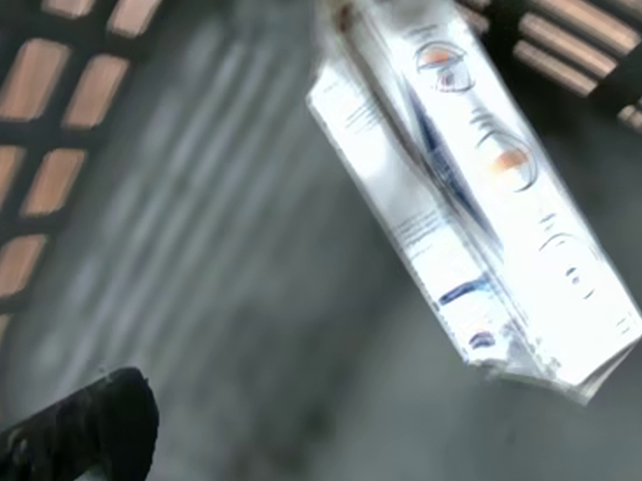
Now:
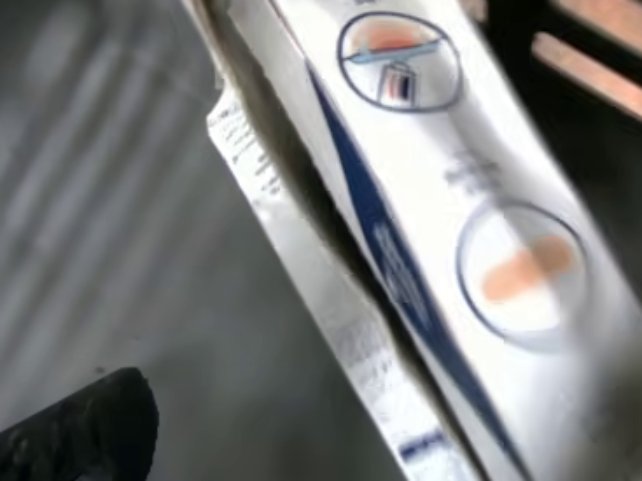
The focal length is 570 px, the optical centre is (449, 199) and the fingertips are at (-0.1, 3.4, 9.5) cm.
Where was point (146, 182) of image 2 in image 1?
[264, 139]
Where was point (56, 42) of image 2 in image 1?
[203, 46]
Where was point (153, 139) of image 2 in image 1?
[269, 109]
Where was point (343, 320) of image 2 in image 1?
[401, 224]
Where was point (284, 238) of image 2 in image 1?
[362, 173]
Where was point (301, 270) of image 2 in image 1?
[377, 185]
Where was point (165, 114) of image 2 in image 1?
[277, 93]
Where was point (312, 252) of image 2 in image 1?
[390, 169]
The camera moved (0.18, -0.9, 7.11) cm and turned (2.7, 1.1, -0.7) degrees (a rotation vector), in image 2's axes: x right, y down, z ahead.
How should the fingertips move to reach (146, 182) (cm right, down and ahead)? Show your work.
Match in image 1: (264, 139)
Lens distortion: small
Corrected for the turn = (264, 139) rotated by (-2.7, -1.1, 0.7) degrees = (253, 163)
Shift in x = 253 - 146 = 107 px
Pixels from centre = 253 - 449 = -196 px
Depth = (focal length · move right - pixels from centre · move ahead) / shift = (570 · 0.18 - (-196) · 7.11) / 107 = (102.6 - (-1393.56)) / 107 = 1496.16 / 107 = 14.0 cm
Right of the camera = (x - centre x) · depth / focal length = (146 - 449) · 14.0 / 570 = -7.4 cm
Down from the camera = (y - centre y) · depth / focal length = (182 - 199) · 14.0 / 570 = -0.4 cm
From the fingertips = (right, down, depth) - fingertips = (-7.4, -0.4, 14.0) - (-0.1, 3.4, 9.5) = (-7.3, -3.8, 4.5) cm
Between the fingers? no
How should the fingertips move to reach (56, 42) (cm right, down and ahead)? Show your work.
Match in image 1: (203, 46)
Lens distortion: small
Corrected for the turn = (203, 46) rotated by (-2.7, -1.1, 0.7) degrees = (195, 70)
Shift in x = 195 - 56 = 139 px
Pixels from centre = 195 - 449 = -254 px
Depth = (focal length · move right - pixels from centre · move ahead) / shift = (570 · 0.18 - (-254) · 7.11) / 139 = (102.6 - (-1805.94)) / 139 = 1908.54 / 139 = 13.7 cm
Right of the camera ≈ -9.6 cm
Down from the camera ≈ -3.8 cm
From the fingertips = (right, down, depth) - fingertips = (-9.6, -3.8, 13.7) - (-0.1, 3.4, 9.5) = (-9.5, -7.2, 4.2) cm
Between the fingers? no
